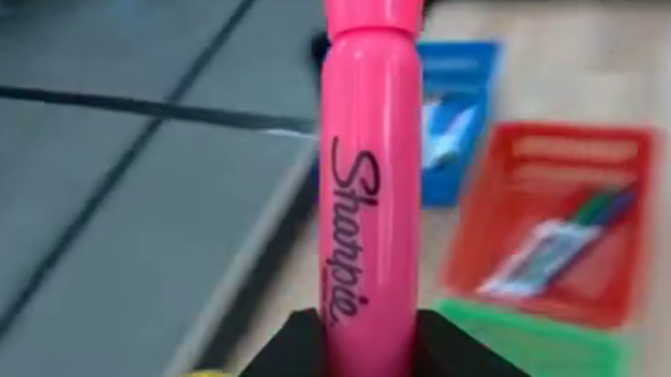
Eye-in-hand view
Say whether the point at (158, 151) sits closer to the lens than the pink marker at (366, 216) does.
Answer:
Nope.
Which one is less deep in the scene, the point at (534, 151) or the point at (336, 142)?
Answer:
The point at (336, 142).
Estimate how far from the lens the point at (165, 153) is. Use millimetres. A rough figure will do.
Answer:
2155 millimetres.
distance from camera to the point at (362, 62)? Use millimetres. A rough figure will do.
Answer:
97 millimetres.
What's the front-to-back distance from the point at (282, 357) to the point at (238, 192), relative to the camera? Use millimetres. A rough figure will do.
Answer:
1809 millimetres.
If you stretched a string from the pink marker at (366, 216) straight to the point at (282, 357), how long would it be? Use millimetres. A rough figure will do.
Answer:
26 millimetres.
